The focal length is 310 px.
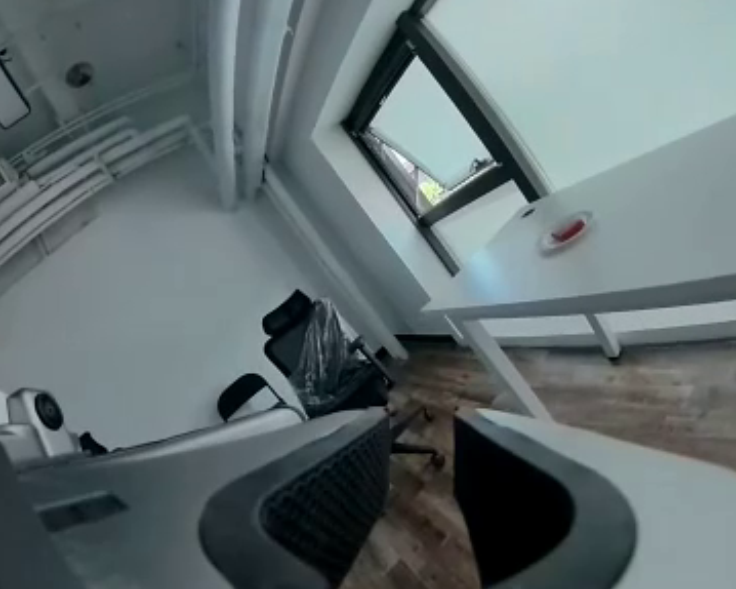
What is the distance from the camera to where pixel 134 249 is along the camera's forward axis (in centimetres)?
233.8

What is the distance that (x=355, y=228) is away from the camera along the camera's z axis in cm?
224.4

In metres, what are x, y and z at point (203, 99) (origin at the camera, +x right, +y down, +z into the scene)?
(-1.483, -1.628, 2.271)

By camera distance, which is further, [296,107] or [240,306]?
[240,306]

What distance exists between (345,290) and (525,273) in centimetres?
200.9

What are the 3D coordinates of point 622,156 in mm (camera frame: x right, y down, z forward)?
(961, -509, 866)

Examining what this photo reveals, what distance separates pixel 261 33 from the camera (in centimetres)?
98.9

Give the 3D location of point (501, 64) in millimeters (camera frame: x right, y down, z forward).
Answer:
(530, -947, 991)

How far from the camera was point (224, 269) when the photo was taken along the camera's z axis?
2.601 m

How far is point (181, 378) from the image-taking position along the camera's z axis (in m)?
2.414

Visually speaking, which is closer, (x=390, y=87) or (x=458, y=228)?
(x=390, y=87)

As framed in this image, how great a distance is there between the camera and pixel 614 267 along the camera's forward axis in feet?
1.205

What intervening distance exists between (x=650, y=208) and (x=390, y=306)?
2407 mm

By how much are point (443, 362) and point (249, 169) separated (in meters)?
1.992

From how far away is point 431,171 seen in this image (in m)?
1.979

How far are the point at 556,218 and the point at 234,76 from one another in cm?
163.8

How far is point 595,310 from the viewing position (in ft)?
1.255

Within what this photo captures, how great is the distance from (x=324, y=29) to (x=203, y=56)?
1473mm

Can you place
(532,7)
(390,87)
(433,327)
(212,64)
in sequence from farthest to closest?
(433,327), (390,87), (212,64), (532,7)

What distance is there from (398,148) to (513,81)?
1.057m

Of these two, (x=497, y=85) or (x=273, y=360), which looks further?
(x=273, y=360)

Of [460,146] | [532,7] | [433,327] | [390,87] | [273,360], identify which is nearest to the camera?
[532,7]

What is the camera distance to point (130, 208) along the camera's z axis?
2.320 meters
